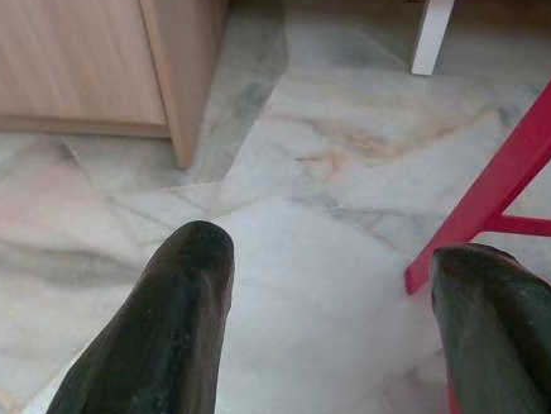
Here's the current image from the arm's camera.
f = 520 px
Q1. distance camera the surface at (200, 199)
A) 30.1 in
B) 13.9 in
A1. A

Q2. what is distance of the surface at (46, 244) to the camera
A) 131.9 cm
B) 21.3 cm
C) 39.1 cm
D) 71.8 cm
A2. D

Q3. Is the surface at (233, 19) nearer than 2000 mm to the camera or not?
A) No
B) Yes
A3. B

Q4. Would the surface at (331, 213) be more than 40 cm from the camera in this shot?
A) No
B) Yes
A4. B

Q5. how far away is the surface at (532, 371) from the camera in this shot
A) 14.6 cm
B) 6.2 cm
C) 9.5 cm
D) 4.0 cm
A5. B

